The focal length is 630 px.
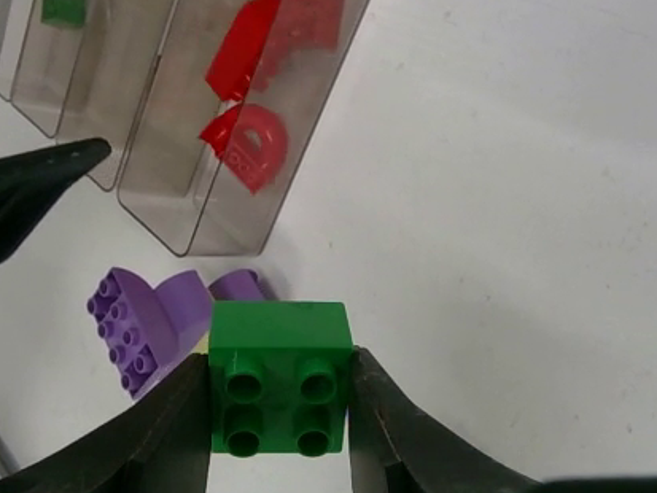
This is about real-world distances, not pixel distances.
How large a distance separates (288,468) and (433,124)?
0.216 meters

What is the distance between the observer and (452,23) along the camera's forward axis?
1.025ft

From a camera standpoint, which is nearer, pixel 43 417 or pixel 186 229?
pixel 186 229

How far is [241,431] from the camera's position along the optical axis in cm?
13.5

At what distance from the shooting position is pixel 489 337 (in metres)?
0.297

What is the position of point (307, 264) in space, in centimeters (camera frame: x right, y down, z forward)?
(-1.2, 1.1, 36.6)

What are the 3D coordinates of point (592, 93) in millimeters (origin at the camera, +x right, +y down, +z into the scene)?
(111, -64, 271)

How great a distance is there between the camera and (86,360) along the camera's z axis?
51.1cm

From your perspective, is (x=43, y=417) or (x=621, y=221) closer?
(x=621, y=221)

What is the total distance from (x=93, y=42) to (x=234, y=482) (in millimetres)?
350

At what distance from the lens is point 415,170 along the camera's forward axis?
1.061 ft

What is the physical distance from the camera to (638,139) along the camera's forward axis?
0.854 feet

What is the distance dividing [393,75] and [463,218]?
86 millimetres

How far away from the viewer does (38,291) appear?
560 millimetres

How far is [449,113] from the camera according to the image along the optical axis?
31.3cm

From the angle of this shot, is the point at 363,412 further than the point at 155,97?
No

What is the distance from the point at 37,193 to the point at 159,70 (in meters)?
0.216

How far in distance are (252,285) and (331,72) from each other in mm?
128

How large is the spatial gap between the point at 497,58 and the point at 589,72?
0.043 metres

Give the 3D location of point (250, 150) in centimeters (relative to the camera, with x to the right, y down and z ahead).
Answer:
(-4.2, -5.1, 33.6)

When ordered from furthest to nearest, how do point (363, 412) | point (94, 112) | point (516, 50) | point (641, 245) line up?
point (94, 112) > point (516, 50) > point (641, 245) > point (363, 412)

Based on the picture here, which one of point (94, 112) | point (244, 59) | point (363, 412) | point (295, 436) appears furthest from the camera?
point (94, 112)

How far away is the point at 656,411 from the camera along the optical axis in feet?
0.829
